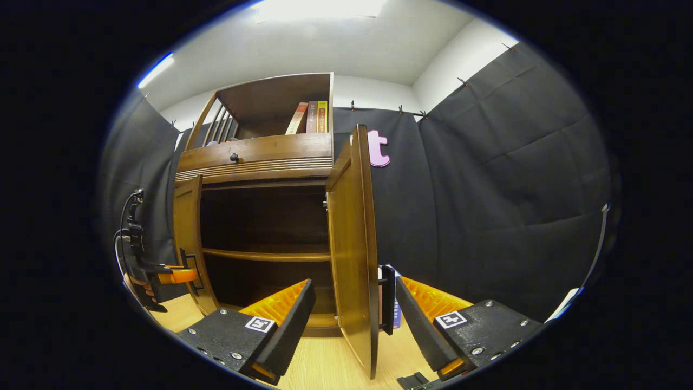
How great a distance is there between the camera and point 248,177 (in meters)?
0.434

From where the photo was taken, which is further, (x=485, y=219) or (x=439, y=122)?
(x=439, y=122)

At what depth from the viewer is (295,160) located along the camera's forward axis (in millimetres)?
460

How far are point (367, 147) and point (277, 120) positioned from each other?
971mm

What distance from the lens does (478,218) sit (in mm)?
726

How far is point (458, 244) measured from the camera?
83.4 cm

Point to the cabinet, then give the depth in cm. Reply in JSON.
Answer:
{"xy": [254, 157], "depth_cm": 45.1}

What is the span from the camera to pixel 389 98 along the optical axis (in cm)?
193.6

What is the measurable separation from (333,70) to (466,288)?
2.991 m

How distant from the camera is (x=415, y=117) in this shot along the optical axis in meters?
1.299

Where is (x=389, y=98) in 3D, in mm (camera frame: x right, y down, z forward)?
(557, -1539, 1940)

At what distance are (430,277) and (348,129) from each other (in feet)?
4.191

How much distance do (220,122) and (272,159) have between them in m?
0.588

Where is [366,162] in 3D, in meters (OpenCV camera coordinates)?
(0.021, -0.045, 0.186)

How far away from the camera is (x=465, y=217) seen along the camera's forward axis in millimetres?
818

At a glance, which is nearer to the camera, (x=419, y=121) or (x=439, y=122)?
(x=439, y=122)

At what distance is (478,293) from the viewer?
1.967 feet
